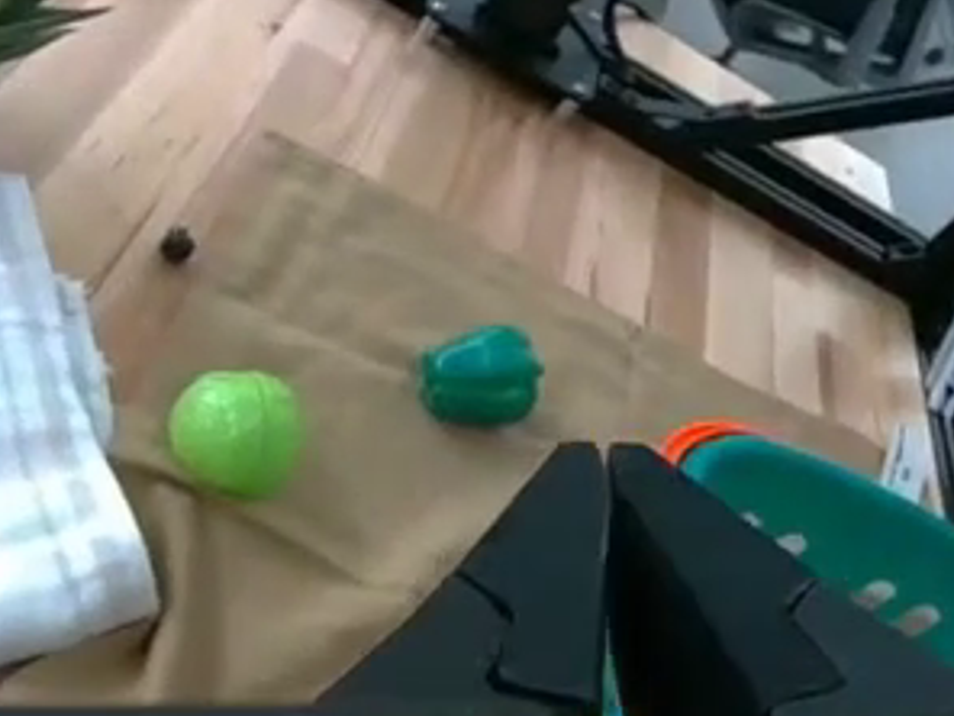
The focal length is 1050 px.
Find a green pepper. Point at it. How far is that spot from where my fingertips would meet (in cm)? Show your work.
Where the fingertips would meet: at (622, 498), depth ≈ 11.0 cm
Green pepper: at (478, 372), depth ≈ 48.1 cm
Ahead = object depth - fingertip depth = 48.1 - 11.0 = 37.1 cm
Right of the fingertips ≈ -3.2 cm
Down from the fingertips ≈ 0.7 cm
Distance = sqrt(ahead^2 + right^2 + down^2) = sqrt(37.1^2 + (-3.2)^2 + 0.7^2) = 37.2 cm
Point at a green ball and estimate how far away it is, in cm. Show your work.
Location: (236, 417)
Edges: (169, 435), (301, 435)
Apparent size = 301 - 169 = 132 px
True size ≈ 4.9 cm
Depth = focal length * true size / apparent size = 1050 * 4.9 / 132 = 39.0 cm
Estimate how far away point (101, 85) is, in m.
0.523
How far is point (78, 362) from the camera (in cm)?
40.5
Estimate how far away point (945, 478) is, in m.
0.683
